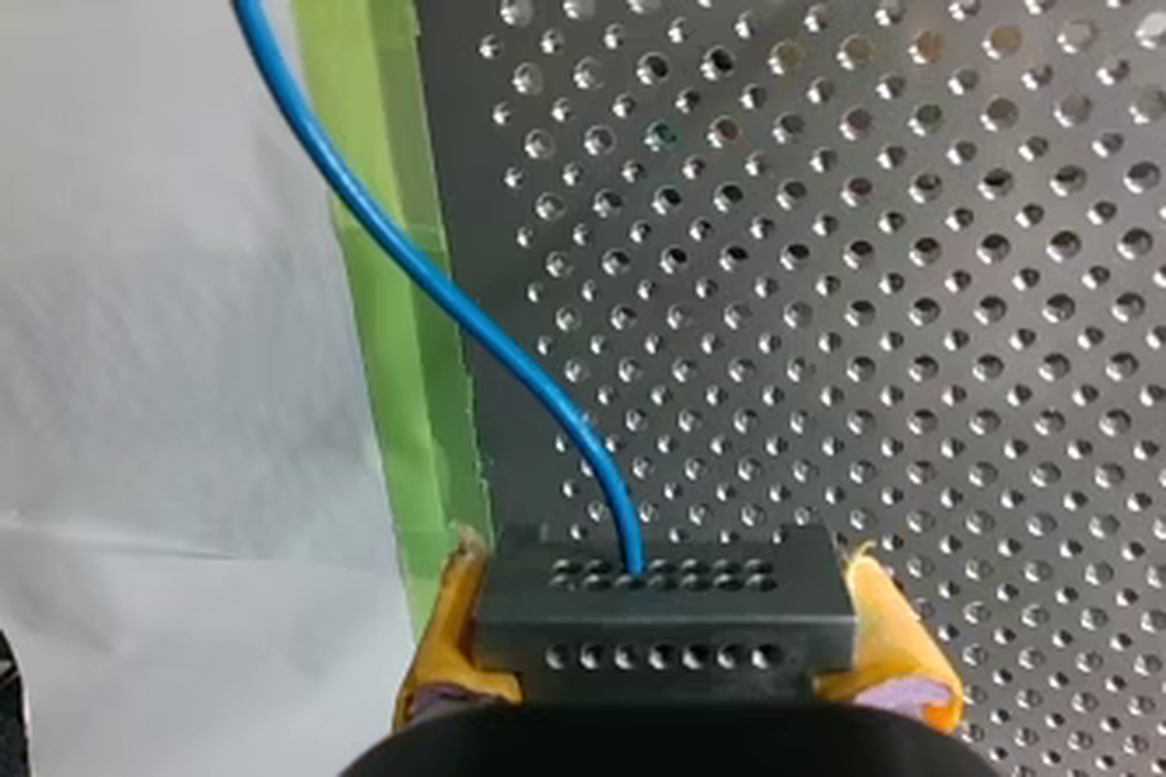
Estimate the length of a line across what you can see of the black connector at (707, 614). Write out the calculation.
True size: about 3.9 cm
Edges: (477, 614), (852, 614)
Size in pixels = 852 - 477 = 375 px
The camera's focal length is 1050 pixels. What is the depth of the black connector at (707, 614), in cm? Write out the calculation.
Depth = focal length * true size / size in pixels = 1050 * 3.9 / 375 = 10.9 cm
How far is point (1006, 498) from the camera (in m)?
0.370
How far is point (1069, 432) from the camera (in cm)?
35.0
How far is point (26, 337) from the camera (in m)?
0.440
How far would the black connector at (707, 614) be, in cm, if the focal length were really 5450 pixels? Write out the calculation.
Depth = focal length * true size / size in pixels = 5450 * 3.9 / 375 = 56.7 cm
